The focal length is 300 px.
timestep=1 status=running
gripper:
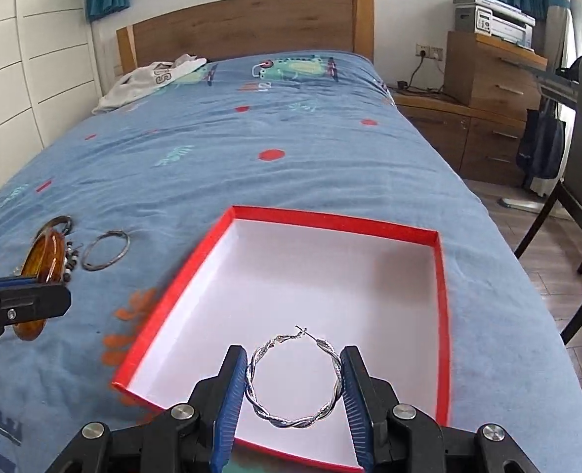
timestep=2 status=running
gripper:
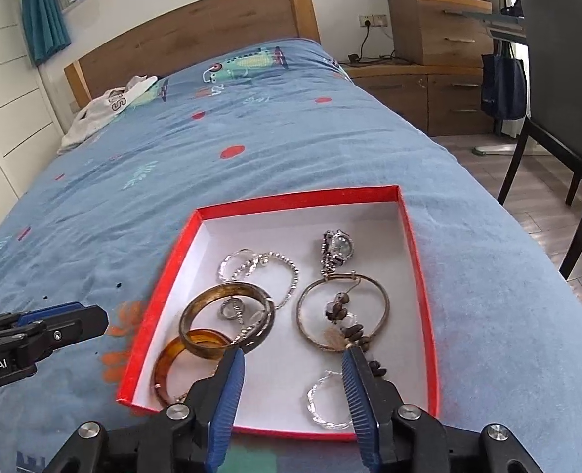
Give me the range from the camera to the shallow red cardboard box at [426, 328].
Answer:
6.3 inches
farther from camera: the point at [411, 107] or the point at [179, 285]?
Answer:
the point at [411, 107]
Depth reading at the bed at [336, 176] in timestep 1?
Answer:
16.7 inches
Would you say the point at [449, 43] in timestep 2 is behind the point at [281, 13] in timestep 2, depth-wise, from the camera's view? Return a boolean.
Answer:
false
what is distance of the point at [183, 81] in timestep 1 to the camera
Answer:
50.4 inches
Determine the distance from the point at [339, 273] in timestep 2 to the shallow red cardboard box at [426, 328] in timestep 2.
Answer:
3.7 inches
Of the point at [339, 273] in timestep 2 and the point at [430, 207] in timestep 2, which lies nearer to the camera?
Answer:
the point at [339, 273] in timestep 2
